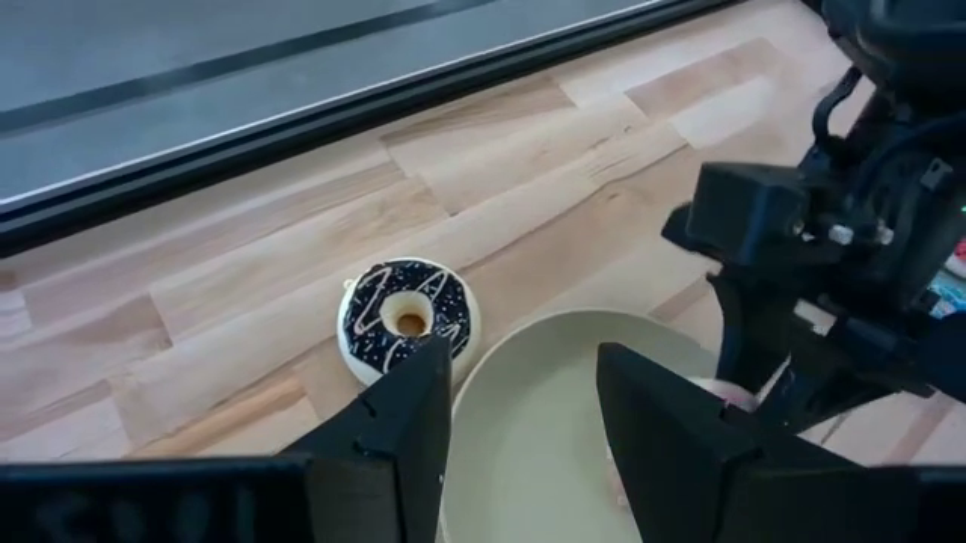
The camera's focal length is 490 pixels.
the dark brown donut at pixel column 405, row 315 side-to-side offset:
left 5.7 centimetres
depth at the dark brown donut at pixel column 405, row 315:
27.8 centimetres
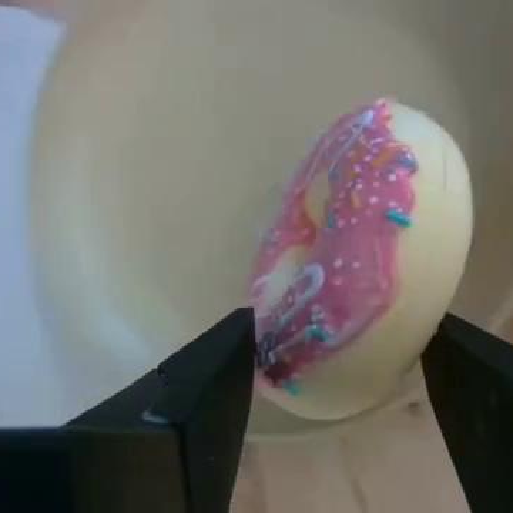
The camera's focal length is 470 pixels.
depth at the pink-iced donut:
8.5 centimetres
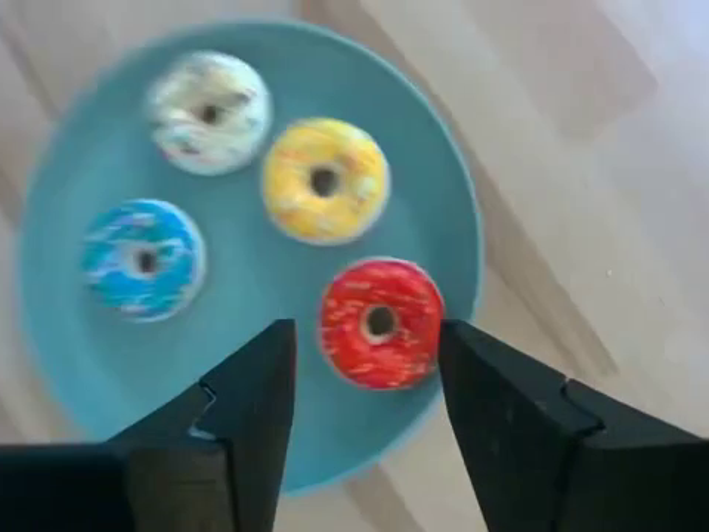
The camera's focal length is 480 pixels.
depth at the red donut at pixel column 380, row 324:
17.9 centimetres
